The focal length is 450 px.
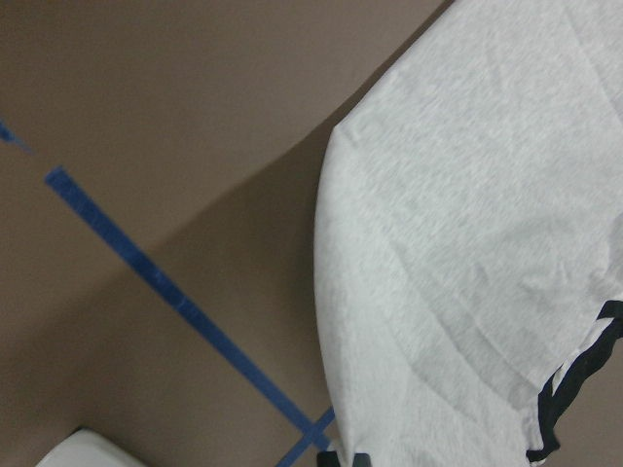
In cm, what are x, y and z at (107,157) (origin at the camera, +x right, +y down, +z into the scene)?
(-10.9, -4.2, 24.1)

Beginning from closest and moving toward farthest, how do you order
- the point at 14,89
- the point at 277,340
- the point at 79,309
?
1. the point at 14,89
2. the point at 79,309
3. the point at 277,340

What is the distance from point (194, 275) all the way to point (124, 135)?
0.285 ft

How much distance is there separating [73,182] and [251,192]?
95mm

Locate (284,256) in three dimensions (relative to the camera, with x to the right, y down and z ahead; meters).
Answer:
(-0.017, 0.013, 0.285)

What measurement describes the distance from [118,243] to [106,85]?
3.30 inches

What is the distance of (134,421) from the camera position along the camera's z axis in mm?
265

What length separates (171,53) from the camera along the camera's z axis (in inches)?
9.43

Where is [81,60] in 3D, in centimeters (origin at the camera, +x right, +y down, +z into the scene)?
(-11.6, -8.8, 22.6)

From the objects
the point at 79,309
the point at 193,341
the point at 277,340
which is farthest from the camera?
the point at 277,340

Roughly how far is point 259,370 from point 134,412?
0.077 m

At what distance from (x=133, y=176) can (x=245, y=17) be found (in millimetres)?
107

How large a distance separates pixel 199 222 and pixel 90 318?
7.9cm

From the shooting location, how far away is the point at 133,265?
0.255m

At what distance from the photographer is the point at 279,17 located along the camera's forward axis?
255 millimetres

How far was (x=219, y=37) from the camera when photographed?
246 millimetres

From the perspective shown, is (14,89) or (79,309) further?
(79,309)

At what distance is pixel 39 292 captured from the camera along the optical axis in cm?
23.7

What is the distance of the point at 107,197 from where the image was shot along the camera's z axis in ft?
0.803

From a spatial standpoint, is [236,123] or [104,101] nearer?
[104,101]

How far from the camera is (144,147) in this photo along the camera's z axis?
24.6cm

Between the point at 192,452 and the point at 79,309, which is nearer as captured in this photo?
the point at 79,309

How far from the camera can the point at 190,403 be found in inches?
10.98
